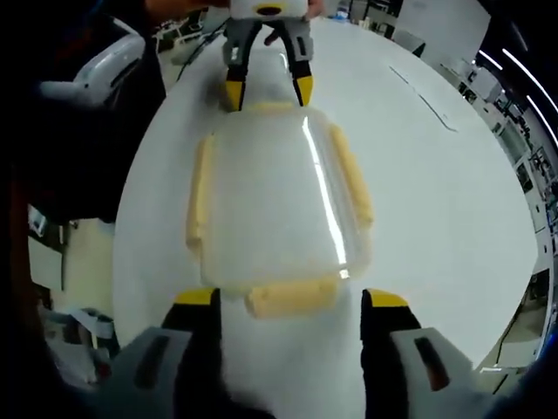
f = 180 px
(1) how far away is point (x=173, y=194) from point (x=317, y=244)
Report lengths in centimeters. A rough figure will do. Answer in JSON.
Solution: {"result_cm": 15}
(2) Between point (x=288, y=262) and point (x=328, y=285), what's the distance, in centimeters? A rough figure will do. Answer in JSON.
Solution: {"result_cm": 4}
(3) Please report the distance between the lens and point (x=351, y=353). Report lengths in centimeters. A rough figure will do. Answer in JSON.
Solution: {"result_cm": 11}
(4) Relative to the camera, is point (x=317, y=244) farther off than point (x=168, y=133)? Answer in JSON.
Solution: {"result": false}
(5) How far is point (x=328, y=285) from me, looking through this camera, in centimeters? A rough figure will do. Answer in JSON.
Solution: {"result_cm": 14}
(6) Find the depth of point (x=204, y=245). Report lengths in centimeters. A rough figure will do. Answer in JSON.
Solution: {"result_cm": 14}
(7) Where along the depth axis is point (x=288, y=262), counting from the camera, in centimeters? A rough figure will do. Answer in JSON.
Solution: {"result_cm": 14}
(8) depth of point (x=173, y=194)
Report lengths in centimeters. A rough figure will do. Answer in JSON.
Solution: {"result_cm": 16}
